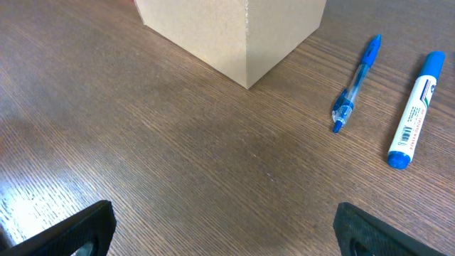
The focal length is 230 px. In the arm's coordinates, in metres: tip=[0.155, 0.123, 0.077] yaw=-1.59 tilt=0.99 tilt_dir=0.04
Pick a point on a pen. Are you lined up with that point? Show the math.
Pen: at (400, 155)
Going straight down, the gripper lands at: (237, 238)
Gap right in the image ≈ 0.129 m
Gap up in the image ≈ 0.055 m
Image right, in the arm's axes = (cos(yaw), sin(yaw)) = (cos(-1.59), sin(-1.59)) = (-0.019, -1.000)
Image up, in the arm's axes = (-sin(yaw), cos(yaw)) = (1.000, -0.019)
Move = gap right · image right + gap up · image up = 0.129 · (-0.019, -1.000) + 0.055 · (1.000, -0.019) = (0.053, -0.130) m
New position = tip + move = (0.155, 0.123) + (0.053, -0.130) = (0.208, -0.007) m
Length of the move = √(0.053² + (-0.130)²) = 0.140 m
Lined up (within 0.02 m)? 0.140 ≥ 0.02, so no
